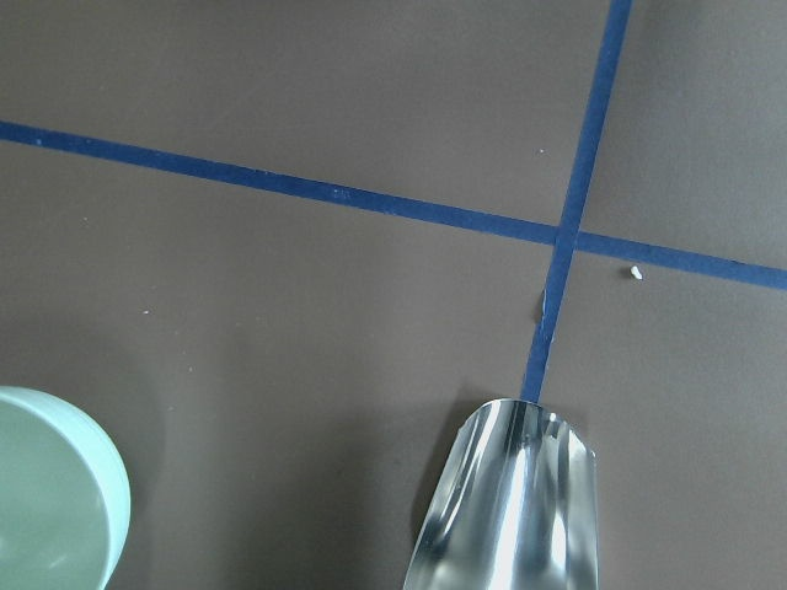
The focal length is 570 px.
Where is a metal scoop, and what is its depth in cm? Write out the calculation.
Location: (509, 523)
Edge pixels: (434, 494), (594, 494)
Size in pixels = 594 - 434 = 160 px
True size: about 8.3 cm
Distance from the camera = focal length * true size / size in pixels = 570 * 8.3 / 160 = 29.6 cm
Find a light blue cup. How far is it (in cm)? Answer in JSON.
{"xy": [64, 479], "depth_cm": 31.8}
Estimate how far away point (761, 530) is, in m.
0.304
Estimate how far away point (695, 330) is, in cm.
29.5
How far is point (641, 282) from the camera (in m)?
0.294
